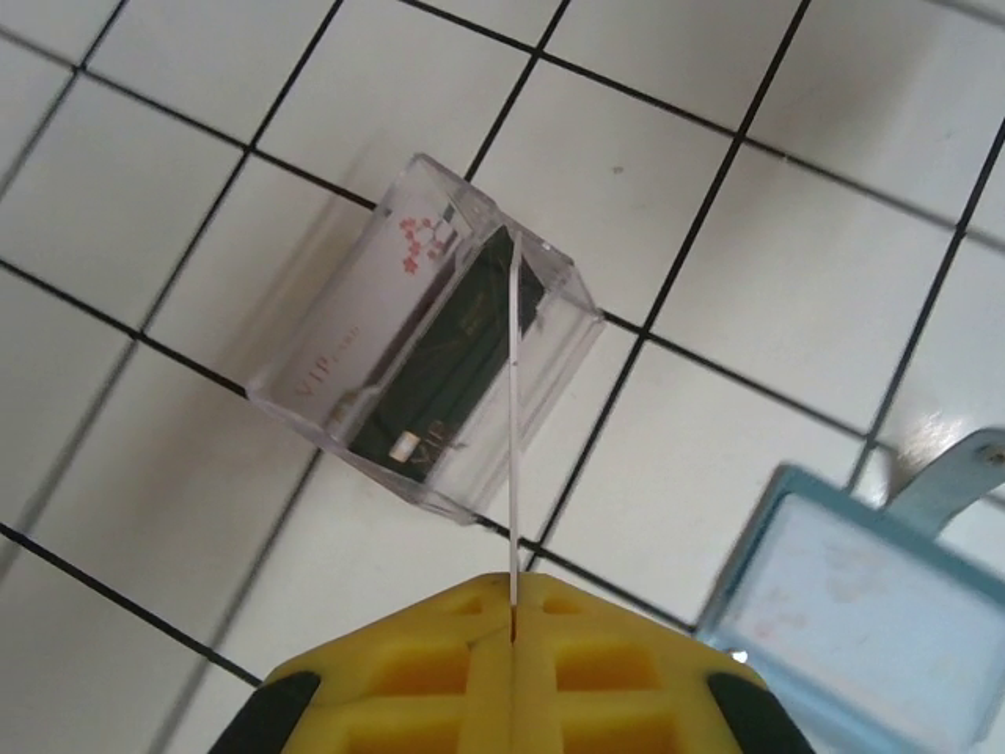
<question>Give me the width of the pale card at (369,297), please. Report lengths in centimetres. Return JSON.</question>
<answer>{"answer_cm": 2.8}</answer>
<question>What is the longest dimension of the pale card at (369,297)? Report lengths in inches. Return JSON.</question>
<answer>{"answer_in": 3.5}</answer>
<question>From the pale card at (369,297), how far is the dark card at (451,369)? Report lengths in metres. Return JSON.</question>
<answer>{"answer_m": 0.040}</answer>
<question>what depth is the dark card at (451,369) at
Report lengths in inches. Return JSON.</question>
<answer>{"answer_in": 9.1}</answer>
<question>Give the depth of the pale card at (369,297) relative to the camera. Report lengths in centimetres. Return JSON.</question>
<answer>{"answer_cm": 21.6}</answer>
